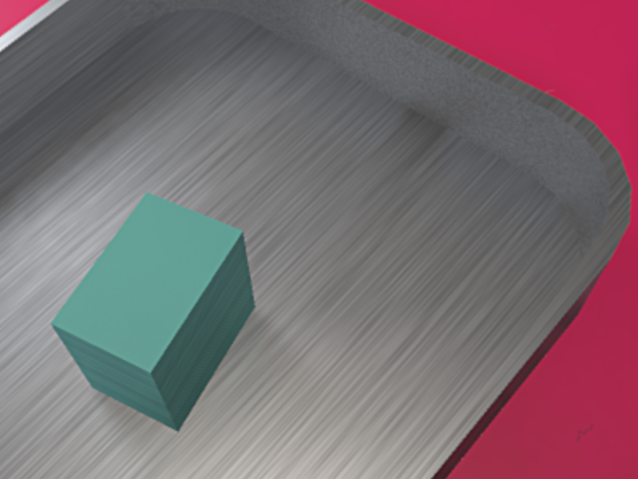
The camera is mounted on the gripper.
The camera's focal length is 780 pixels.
> Checking: how far is the block at column 159, row 309 from my camera right now? Write numbers in words.
Two hundred millimetres
> Okay, the point at column 102, row 73 versus the point at column 614, row 257: which one's closer to the camera?
The point at column 614, row 257
> what's the real distance the point at column 484, row 433 to the block at column 159, row 309
Write numbers in words.
One hundred one millimetres
> Given the point at column 588, row 177 and the point at column 195, row 246, return the one farther from the camera.
The point at column 588, row 177
> Work out how far the point at column 518, row 449 is from the camera's viewpoint. Write numbers in words.
Two hundred twenty-five millimetres
> What depth does the camera see the point at column 484, row 433 at? Write numbers in words.
Two hundred twenty-eight millimetres
> How far into the scene is the point at column 347, row 407, counting from the camera? Write numbers in words.
Two hundred twenty-nine millimetres
> Find the real distance, not the image one, between the point at column 102, row 73 and the point at column 347, row 407. Write numbers in words.
One hundred seventy millimetres
